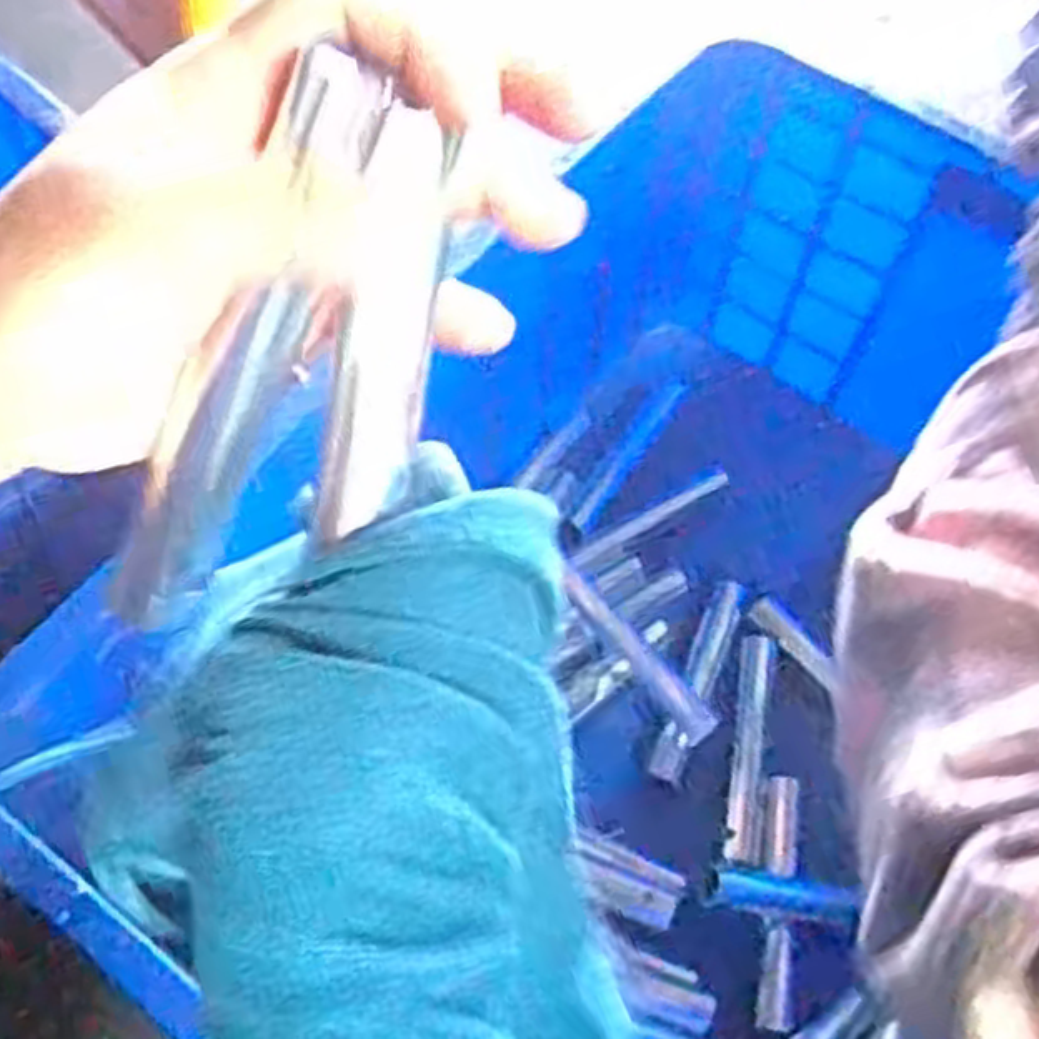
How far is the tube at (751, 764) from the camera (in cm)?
73.8
